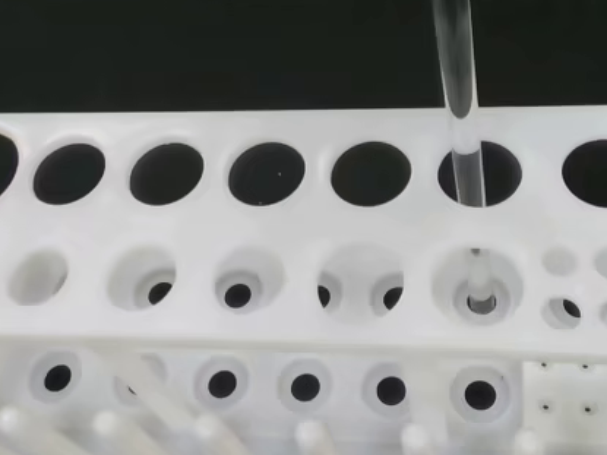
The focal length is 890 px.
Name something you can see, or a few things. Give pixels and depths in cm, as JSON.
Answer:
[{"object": "white test tube rack", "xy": [299, 233], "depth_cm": 22.9}]

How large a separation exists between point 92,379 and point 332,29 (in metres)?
0.17

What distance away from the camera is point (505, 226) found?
0.22m

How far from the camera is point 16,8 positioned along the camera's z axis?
416 millimetres

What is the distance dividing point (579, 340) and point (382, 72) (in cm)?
18.3

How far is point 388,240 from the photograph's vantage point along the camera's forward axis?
0.734ft

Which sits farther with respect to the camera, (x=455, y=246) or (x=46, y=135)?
(x=46, y=135)

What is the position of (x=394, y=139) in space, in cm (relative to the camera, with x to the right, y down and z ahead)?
(2.4, -2.4, 23.7)

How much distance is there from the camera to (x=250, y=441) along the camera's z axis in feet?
0.96

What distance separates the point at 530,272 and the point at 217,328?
77 mm

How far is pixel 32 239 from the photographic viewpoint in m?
0.24

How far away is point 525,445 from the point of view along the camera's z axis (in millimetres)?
212

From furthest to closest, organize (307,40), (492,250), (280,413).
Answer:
(307,40), (280,413), (492,250)

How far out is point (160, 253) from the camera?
0.774 ft

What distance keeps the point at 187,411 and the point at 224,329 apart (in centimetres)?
7.2

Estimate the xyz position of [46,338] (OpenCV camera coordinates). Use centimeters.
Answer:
(-6.5, 2.8, 23.0)

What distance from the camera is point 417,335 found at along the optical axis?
211 millimetres
